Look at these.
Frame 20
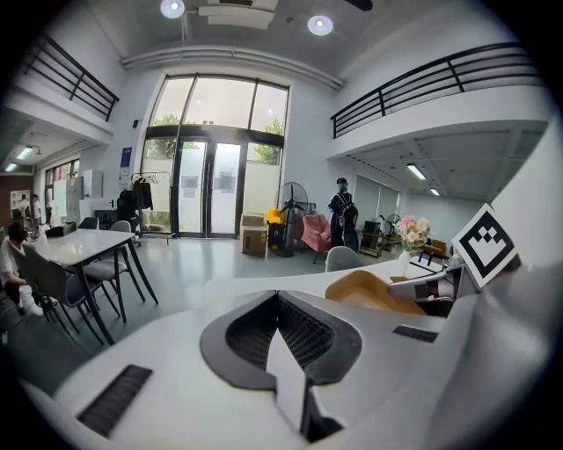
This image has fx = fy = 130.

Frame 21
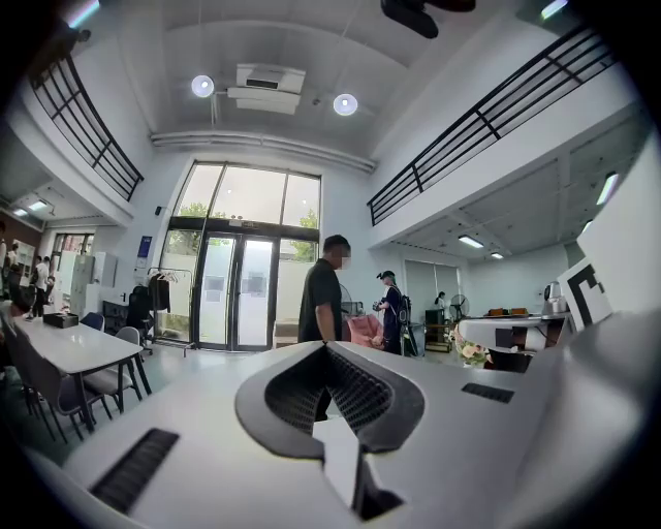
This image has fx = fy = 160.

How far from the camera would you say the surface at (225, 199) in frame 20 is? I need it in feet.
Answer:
10
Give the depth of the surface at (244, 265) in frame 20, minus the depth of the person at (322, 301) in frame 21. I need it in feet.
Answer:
4
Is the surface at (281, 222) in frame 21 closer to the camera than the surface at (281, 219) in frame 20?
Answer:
nope
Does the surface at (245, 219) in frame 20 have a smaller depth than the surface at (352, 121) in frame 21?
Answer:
yep
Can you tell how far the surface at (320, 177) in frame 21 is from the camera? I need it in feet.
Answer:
13
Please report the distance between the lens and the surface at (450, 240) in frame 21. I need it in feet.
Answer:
12
